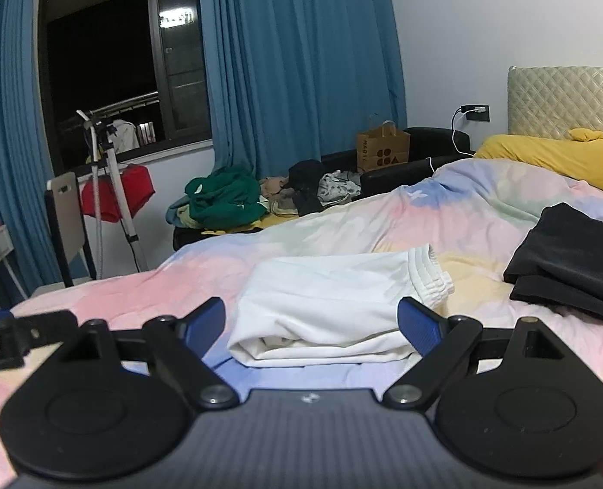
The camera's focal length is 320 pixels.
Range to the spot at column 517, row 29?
106 centimeters
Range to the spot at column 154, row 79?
181 centimeters
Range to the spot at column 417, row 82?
186 centimeters
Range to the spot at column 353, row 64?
186 centimeters
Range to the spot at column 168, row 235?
195 centimeters
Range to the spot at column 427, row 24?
158 centimeters
